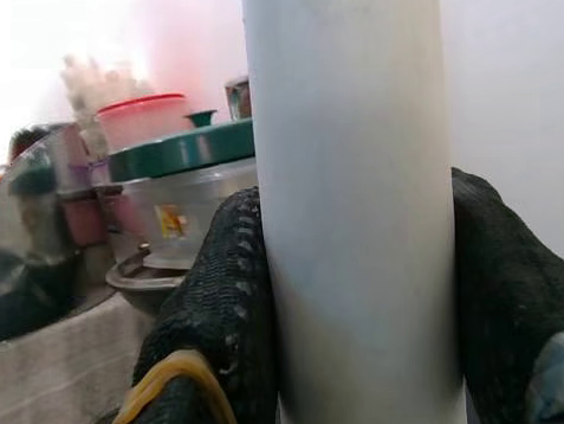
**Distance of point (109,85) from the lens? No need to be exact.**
114 centimeters.

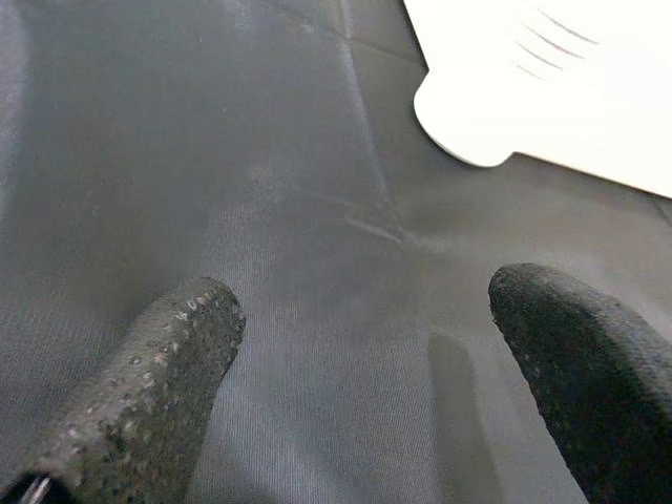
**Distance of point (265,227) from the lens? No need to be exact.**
14 centimeters.

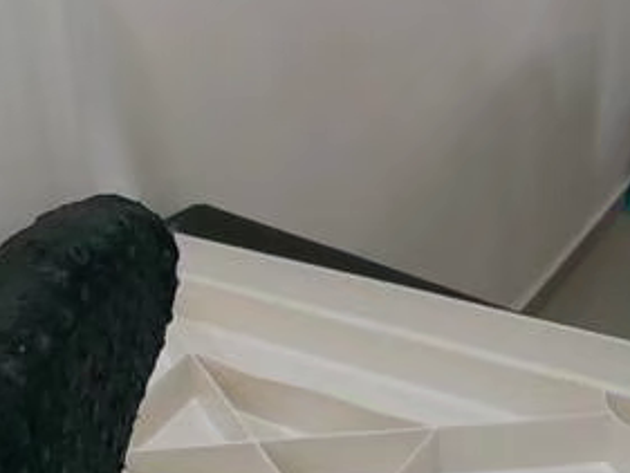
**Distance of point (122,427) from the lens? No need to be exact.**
9 centimeters.

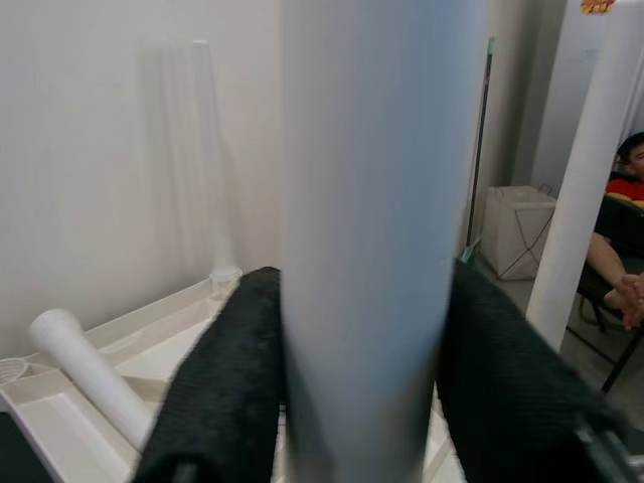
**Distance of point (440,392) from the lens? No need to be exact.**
8 centimeters.

